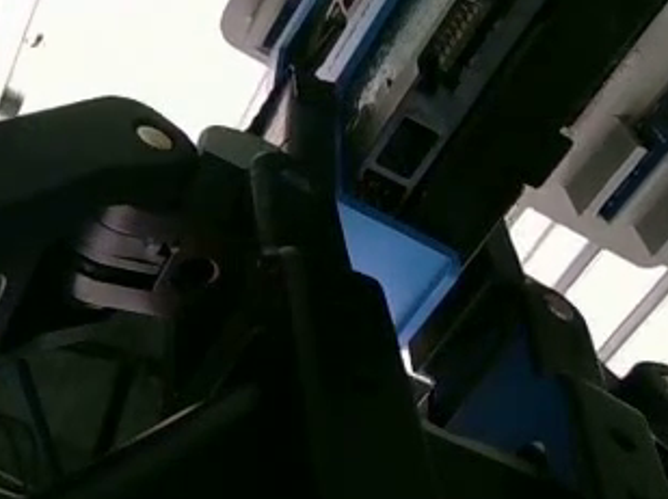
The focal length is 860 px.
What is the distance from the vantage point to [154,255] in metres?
0.112

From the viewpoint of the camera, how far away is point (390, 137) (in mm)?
129

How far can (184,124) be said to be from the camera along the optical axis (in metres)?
0.338

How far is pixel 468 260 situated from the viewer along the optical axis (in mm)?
134

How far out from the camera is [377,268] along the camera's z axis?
12.8 cm

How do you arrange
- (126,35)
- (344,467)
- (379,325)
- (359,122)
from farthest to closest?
(126,35), (359,122), (379,325), (344,467)

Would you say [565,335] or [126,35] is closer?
[565,335]

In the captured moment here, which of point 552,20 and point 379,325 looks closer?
point 379,325

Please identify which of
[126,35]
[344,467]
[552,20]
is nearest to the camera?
[344,467]

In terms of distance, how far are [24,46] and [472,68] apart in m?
0.247

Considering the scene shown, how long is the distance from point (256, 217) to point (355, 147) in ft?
0.112

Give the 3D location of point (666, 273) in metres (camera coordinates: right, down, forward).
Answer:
(0.144, 0.010, 0.373)

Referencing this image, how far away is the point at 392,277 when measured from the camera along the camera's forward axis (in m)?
0.129

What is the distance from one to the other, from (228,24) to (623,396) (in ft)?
0.746

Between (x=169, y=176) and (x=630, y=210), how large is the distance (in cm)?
27.3

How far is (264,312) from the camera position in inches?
3.78

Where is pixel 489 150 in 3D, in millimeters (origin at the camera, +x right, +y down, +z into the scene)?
(23, -15, 127)

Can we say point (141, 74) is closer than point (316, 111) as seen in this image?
No

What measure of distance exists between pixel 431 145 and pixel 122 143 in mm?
46

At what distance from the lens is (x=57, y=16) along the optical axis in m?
0.315

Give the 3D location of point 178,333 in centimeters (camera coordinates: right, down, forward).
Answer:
(-2.0, 1.1, 11.1)

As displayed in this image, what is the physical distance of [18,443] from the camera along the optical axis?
1.549m
